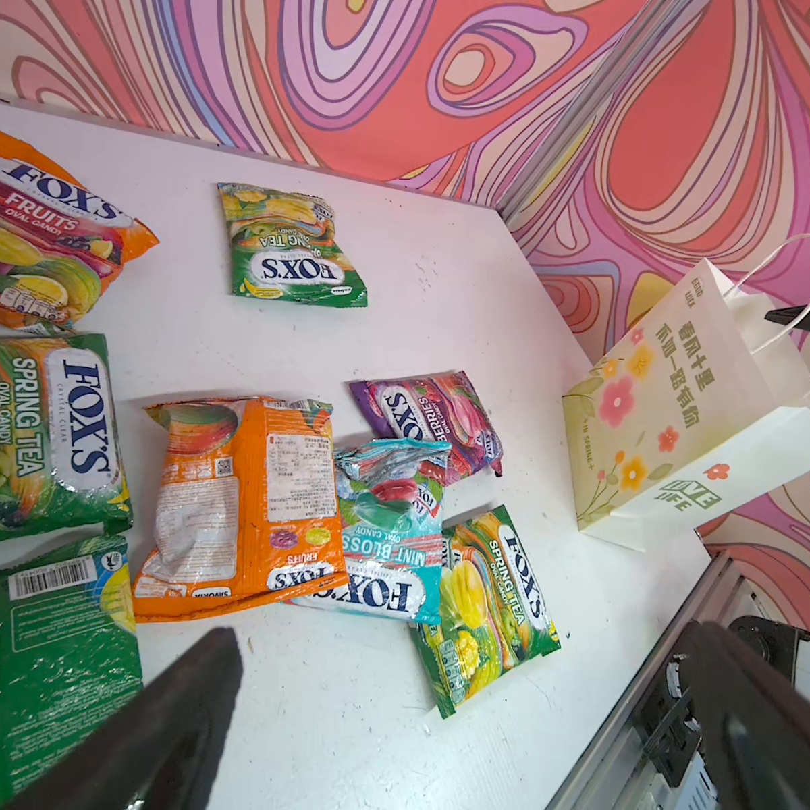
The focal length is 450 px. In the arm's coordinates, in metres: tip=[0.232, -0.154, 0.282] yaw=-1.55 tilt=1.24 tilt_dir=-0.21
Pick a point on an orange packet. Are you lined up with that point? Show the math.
Orange packet: at (248, 516)
Going straight down, the gripper lands at: (189, 759)
Gap right in the picture ~ -0.013 m, ignoring height (the point only appears right of the landing spot because of the viewpoint)
Gap up in the picture ~ 0.121 m
Picture right, in the arm's axes = (cos(yaw), sin(yaw)) = (cos(-1.55), sin(-1.55)) = (0.021, -1.000)
Picture up, in the arm's axes = (-sin(yaw), cos(yaw)) = (1.000, 0.021)
Move = gap right * picture right + gap up * picture up = -0.013 * (0.021, -1.000) + 0.121 * (1.000, 0.021) = (0.121, 0.016) m
Goal = tip + move = (0.232, -0.154) + (0.121, 0.016) = (0.353, -0.138) m
Distance to move = sqrt(0.121**2 + 0.016**2) = 0.122 m
Lined up (within 0.02 m)? 0.122 >= 0.02, so no
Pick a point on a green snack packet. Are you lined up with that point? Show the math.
Green snack packet: at (495, 628)
Going straight down, the gripper lands at: (189, 759)
Gap right in the picture ~ 0.210 m
Gap up in the picture ~ 0.090 m
Picture right, in the arm's axes = (cos(yaw), sin(yaw)) = (cos(-1.55), sin(-1.55)) = (0.021, -1.000)
Picture up, in the arm's axes = (-sin(yaw), cos(yaw)) = (1.000, 0.021)
Move = gap right * picture right + gap up * picture up = 0.210 * (0.021, -1.000) + 0.090 * (1.000, 0.021) = (0.094, -0.208) m
Goal = tip + move = (0.232, -0.154) + (0.094, -0.208) = (0.326, -0.362) m
Distance to move = sqrt(0.094**2 + (-0.208)**2) = 0.228 m
Lined up (within 0.02 m)? 0.228 >= 0.02, so no
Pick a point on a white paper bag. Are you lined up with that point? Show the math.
White paper bag: at (698, 423)
Going straight down, the gripper lands at: (189, 759)
Gap right in the picture ~ 0.351 m
Gap up in the picture ~ 0.253 m
Picture right, in the arm's axes = (cos(yaw), sin(yaw)) = (cos(-1.55), sin(-1.55)) = (0.021, -1.000)
Picture up, in the arm's axes = (-sin(yaw), cos(yaw)) = (1.000, 0.021)
Move = gap right * picture right + gap up * picture up = 0.351 * (0.021, -1.000) + 0.253 * (1.000, 0.021) = (0.260, -0.346) m
Goal = tip + move = (0.232, -0.154) + (0.260, -0.346) = (0.492, -0.500) m
Distance to move = sqrt(0.260**2 + (-0.346)**2) = 0.433 m
Lined up (within 0.02 m)? 0.433 >= 0.02, so no
